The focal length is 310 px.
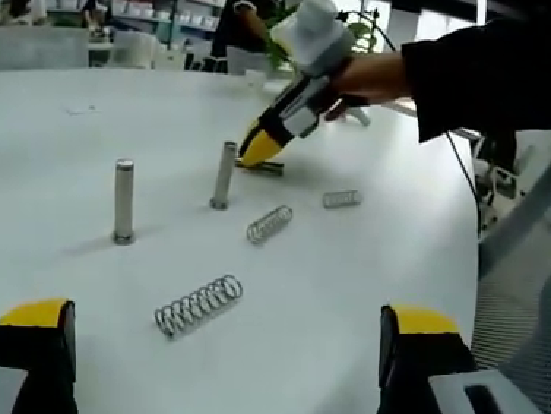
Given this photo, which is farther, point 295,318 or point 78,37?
point 78,37

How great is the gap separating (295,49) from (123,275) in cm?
25.9

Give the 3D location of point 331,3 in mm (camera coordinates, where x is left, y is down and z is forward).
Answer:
(-61, -194, 251)

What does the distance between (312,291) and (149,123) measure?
1.225 feet

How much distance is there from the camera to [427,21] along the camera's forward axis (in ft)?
12.525

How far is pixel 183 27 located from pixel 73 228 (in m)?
4.630

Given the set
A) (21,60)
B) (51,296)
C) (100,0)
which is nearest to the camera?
(51,296)

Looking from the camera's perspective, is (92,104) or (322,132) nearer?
(92,104)

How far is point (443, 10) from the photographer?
358.8cm

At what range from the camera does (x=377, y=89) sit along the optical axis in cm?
29.7

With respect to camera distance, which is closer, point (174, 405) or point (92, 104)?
point (174, 405)

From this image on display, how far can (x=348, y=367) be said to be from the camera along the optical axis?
0.151 m

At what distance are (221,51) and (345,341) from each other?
1509mm

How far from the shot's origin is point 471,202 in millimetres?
472

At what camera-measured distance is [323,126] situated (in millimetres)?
732

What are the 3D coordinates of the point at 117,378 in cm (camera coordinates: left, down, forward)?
(6.6, 8.0, 11.1)

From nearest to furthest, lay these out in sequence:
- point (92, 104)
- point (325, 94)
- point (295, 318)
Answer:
point (295, 318) < point (325, 94) < point (92, 104)

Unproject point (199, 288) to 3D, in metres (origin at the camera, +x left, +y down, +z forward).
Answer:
(0.045, 0.050, 0.179)

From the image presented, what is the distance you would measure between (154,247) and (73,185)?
11.2 centimetres

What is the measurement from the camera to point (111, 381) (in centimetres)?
10.8

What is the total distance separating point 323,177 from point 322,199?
70 millimetres

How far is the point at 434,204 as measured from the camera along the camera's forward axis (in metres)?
0.420

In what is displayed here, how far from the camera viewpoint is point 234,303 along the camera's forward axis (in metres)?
0.177
